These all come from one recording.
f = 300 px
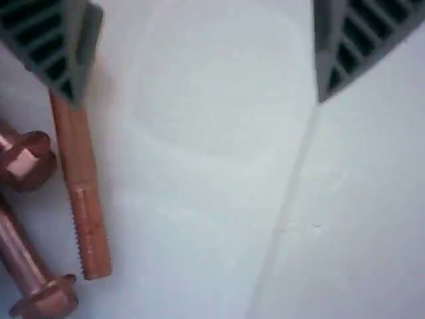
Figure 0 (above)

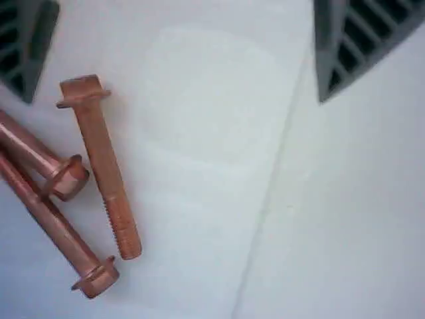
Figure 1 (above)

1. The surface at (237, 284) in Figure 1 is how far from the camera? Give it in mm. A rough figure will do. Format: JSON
{"estimate_mm": 240}
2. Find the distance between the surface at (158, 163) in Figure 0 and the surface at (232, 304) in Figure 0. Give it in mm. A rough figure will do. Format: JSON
{"estimate_mm": 83}
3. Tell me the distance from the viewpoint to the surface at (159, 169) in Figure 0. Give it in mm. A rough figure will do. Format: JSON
{"estimate_mm": 153}
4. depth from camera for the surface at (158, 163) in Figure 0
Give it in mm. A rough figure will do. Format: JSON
{"estimate_mm": 153}
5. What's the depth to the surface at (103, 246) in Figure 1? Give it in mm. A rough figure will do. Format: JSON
{"estimate_mm": 237}
